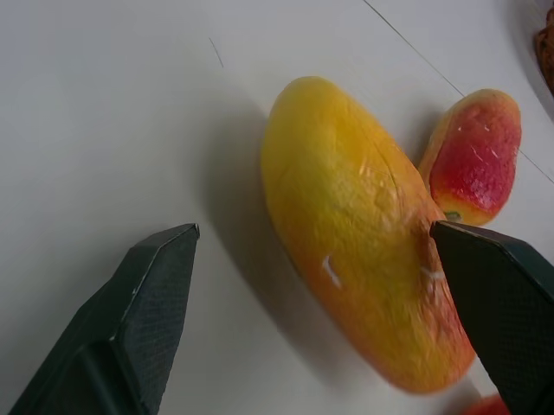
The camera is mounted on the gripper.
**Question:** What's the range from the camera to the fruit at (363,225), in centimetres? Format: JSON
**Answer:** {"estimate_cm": 8.9}

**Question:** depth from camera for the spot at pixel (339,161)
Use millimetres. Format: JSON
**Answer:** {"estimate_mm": 92}

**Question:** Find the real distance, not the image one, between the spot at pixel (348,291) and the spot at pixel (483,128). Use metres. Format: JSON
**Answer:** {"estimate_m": 0.137}

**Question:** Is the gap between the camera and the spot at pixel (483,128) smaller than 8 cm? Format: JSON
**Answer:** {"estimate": false}

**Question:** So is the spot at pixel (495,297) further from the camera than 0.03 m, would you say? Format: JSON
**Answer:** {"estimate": true}

